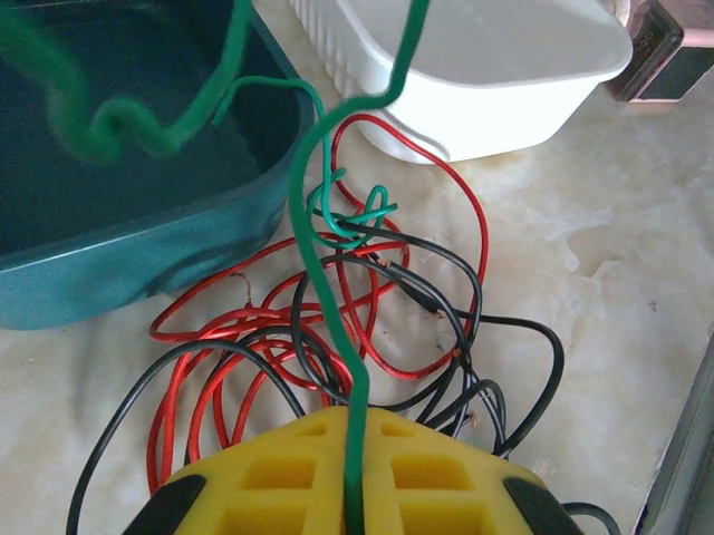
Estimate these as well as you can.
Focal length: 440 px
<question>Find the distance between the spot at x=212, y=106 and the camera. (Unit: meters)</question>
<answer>0.244 meters.</answer>
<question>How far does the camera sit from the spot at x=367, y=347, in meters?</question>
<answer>0.188 meters.</answer>
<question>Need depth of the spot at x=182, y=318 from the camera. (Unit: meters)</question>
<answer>0.190 meters.</answer>
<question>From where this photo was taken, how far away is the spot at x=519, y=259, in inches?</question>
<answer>9.2 inches.</answer>
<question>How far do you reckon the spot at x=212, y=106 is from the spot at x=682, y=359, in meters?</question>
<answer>0.281 meters.</answer>
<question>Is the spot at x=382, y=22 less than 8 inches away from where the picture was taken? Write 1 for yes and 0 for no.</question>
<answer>0</answer>
